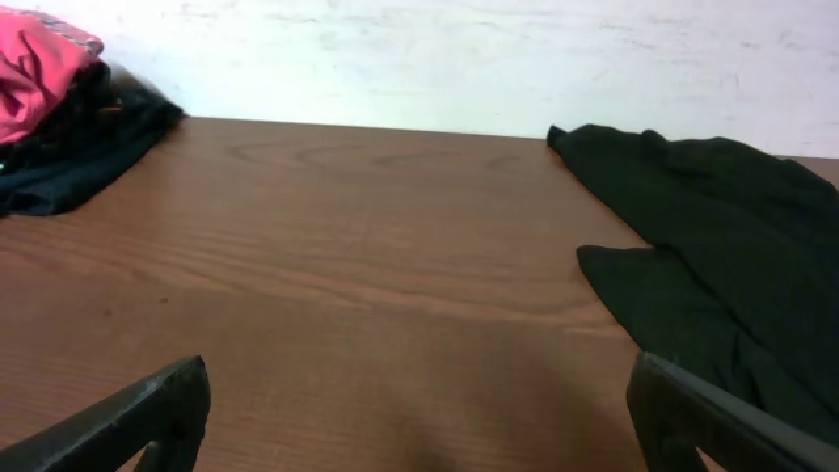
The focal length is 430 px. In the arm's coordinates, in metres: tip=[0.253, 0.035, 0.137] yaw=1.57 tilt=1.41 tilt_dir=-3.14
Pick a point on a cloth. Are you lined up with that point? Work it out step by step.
Cloth: at (721, 299)
Spot straight below the gripper: below the picture
Offset right in the picture: about 0.224 m
Offset up in the picture: about 0.175 m
Picture right, in the arm's axes = (cos(yaw), sin(yaw)) = (cos(1.57), sin(1.57)) = (0.001, 1.000)
Picture up, in the arm's axes = (-sin(yaw), cos(yaw)) = (-1.000, 0.001)
Move = offset right * picture right + offset up * picture up = 0.224 * (0.001, 1.000) + 0.175 * (-1.000, 0.001) = (-0.175, 0.224) m
New position = tip + move = (0.253, 0.035) + (-0.175, 0.224) = (0.078, 0.259) m
Length of the move = sqrt((-0.175)^2 + 0.224^2) = 0.284 m
Lined up (within 0.02 m)? 0.284 >= 0.02, so no
